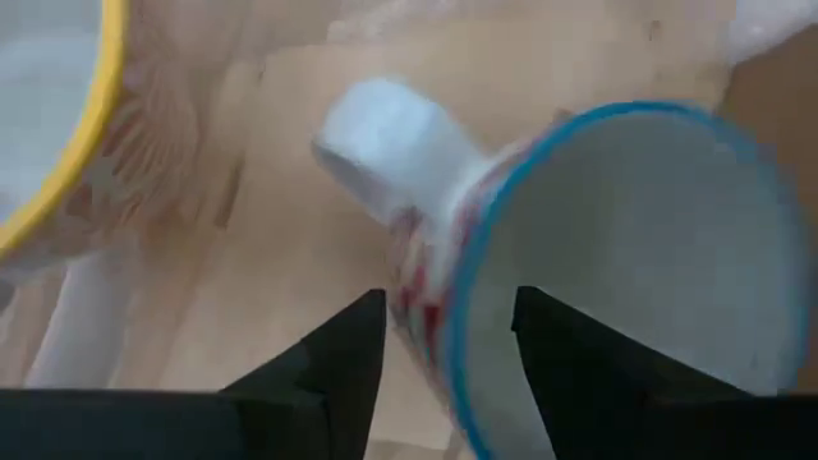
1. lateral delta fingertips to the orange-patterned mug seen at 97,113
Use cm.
5.3 centimeters left.
